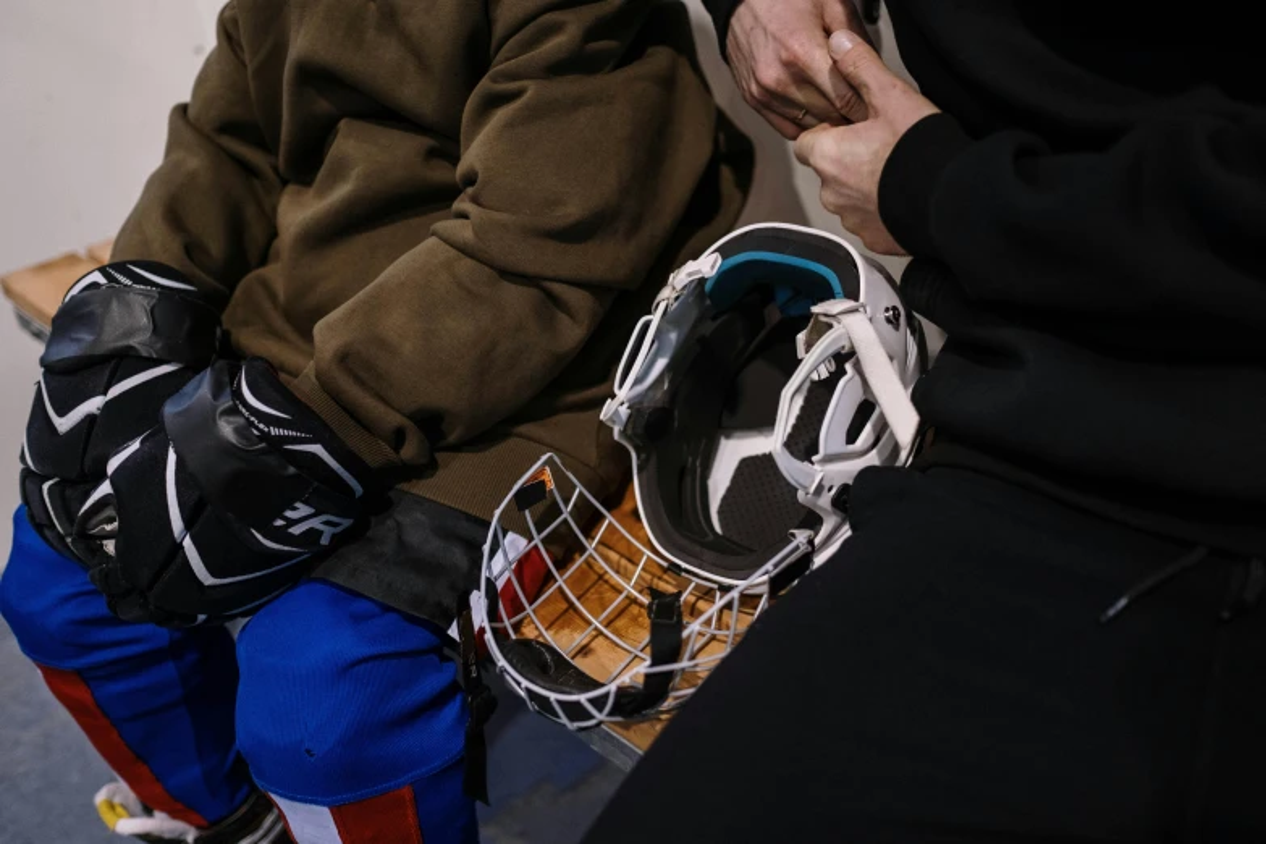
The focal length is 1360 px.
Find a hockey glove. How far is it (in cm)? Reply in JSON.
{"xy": [220, 502], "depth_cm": 85.6}
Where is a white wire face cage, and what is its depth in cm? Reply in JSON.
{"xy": [605, 607], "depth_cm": 94.8}
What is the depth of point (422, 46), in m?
0.919
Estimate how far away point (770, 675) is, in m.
0.720
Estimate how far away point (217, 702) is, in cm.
104.0
